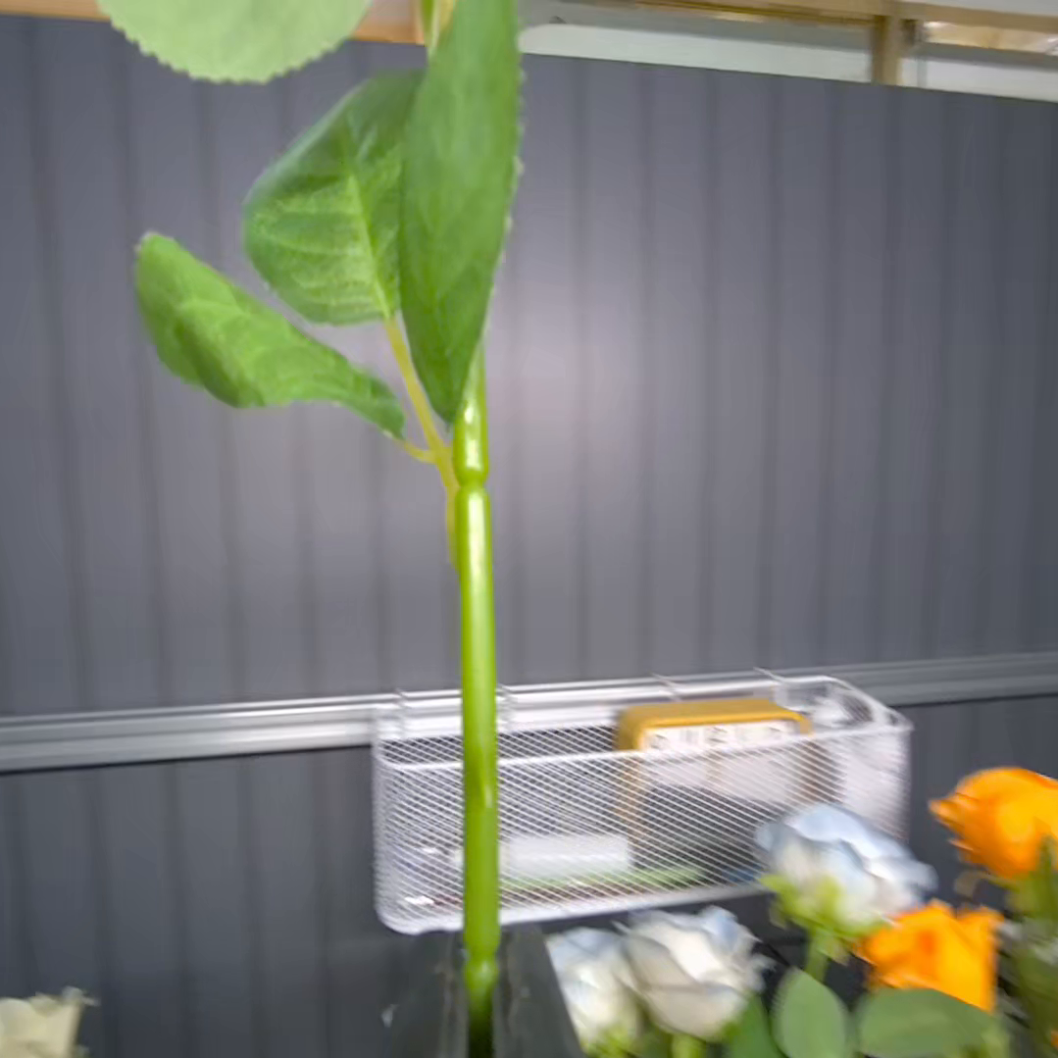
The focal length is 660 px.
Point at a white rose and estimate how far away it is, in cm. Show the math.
Position in the image: (696, 966)
Opposite edges: (636, 989), (753, 955)
Span in the image = √((753 - 636)² + (989 - 955)²) = 122 px
True span ≈ 6.2 cm
Depth = focal length × true span / span in the image = 660 × 6.2 / 122 = 33.5 cm
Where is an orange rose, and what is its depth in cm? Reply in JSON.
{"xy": [932, 949], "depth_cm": 35.3}
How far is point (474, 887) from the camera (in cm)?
8.3
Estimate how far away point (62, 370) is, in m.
0.49
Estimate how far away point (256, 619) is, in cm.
53.0
